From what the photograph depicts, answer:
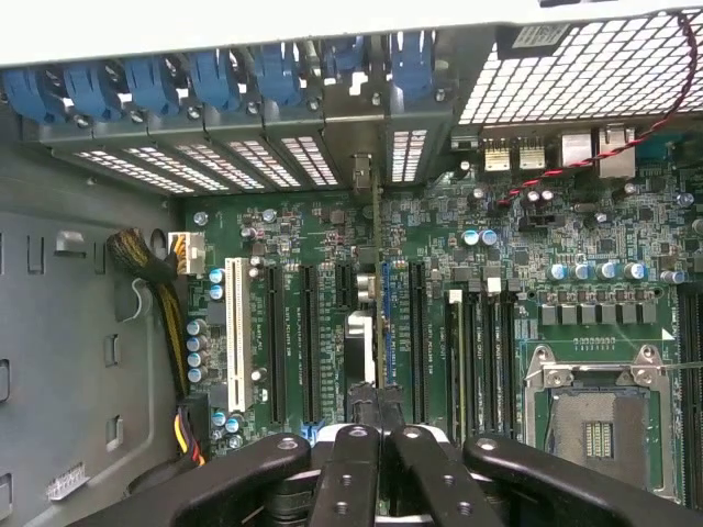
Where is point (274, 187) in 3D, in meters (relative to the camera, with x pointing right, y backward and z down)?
(-0.042, -0.238, -0.045)

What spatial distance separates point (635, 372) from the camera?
22.8 cm

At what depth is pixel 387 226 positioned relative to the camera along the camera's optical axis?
0.246m

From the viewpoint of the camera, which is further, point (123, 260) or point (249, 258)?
point (249, 258)

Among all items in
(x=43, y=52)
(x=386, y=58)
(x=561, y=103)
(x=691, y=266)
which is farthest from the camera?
(x=691, y=266)

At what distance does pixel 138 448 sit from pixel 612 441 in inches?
9.79

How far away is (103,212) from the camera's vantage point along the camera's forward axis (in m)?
0.195

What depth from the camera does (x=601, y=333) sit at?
0.766ft

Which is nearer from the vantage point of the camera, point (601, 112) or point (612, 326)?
point (601, 112)

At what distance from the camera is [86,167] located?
178 mm

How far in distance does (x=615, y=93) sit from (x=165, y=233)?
233mm

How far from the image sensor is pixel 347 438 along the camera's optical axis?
10.9 cm

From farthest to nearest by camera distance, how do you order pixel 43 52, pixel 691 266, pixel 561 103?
1. pixel 691 266
2. pixel 561 103
3. pixel 43 52

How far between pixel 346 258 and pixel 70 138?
0.467ft

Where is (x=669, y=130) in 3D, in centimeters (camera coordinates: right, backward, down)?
(16.2, -21.7, -7.1)

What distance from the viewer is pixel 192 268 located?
237 mm

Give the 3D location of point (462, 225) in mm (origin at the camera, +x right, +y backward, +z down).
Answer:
(63, -242, -24)

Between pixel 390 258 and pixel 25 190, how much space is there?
0.168m

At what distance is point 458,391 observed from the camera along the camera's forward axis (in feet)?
0.780

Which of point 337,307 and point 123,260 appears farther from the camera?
point 337,307

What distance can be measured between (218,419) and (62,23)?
0.206 metres

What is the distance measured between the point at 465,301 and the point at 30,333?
196 mm

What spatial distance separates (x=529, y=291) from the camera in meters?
0.238
